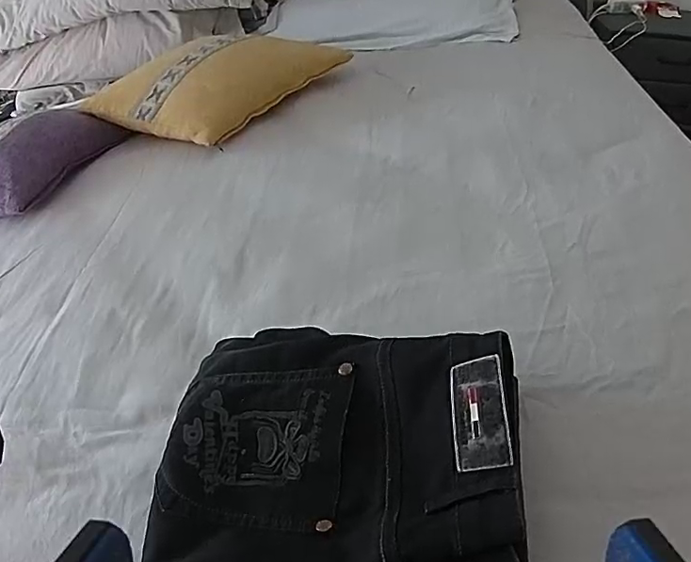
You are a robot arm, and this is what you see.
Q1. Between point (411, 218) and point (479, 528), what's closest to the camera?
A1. point (479, 528)

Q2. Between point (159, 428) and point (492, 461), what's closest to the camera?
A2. point (492, 461)

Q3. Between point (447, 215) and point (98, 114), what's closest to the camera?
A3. point (447, 215)

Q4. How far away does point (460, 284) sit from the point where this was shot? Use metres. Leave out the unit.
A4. 0.592

